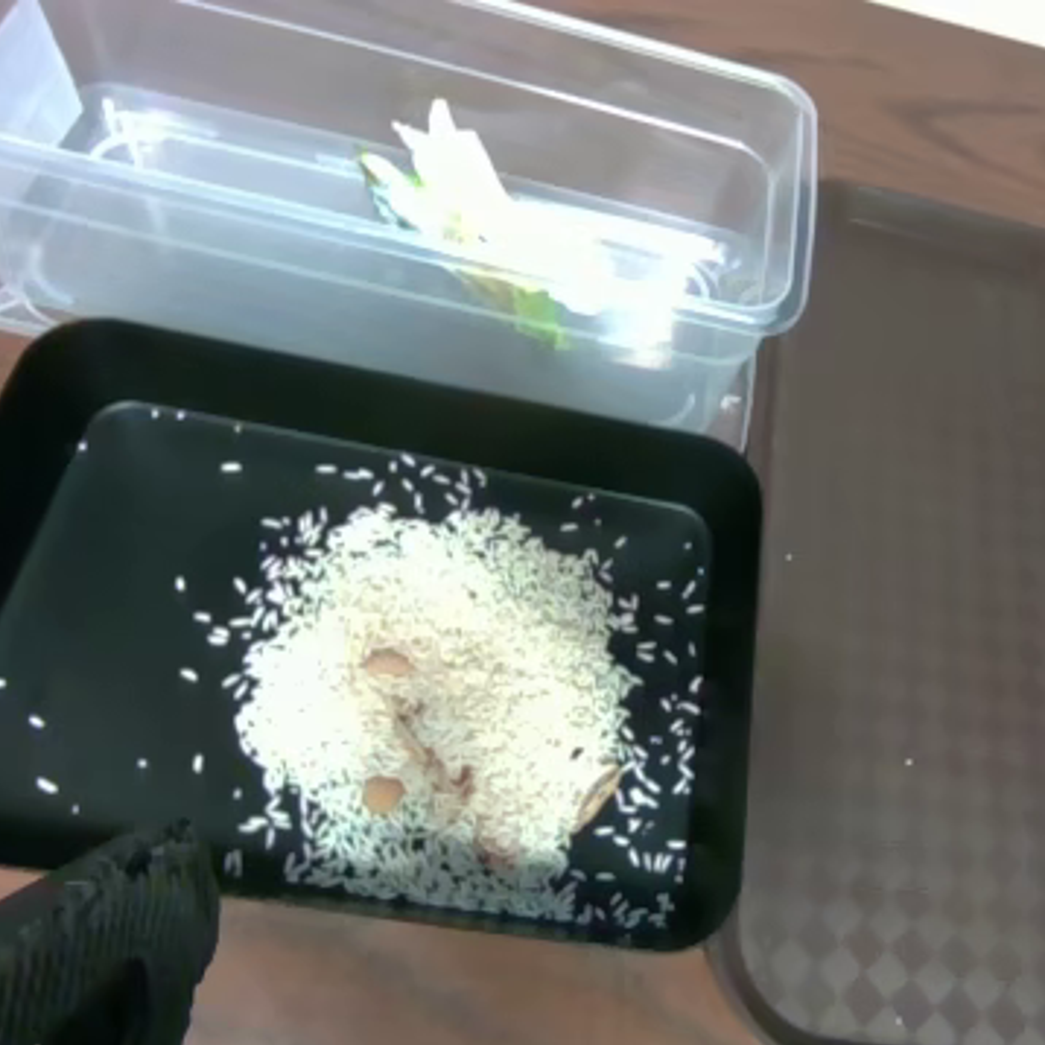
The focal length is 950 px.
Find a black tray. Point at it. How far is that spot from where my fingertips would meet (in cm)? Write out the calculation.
Where the fingertips would meet: at (646, 862), depth ≈ 9.5 cm
Black tray: at (94, 509), depth ≈ 34.8 cm
Ahead = object depth − fingertip depth = 34.8 − 9.5 = 25.3 cm
Right of the fingertips ≈ -20.7 cm
Down from the fingertips ≈ -4.0 cm
Straight-line distance = √(ahead² + right² + down²) = √(25.3² + (-20.7)² + (-4.0)²) = 32.9 cm
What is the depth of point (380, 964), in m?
0.301
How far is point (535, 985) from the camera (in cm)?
30.7
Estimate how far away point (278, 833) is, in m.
0.311
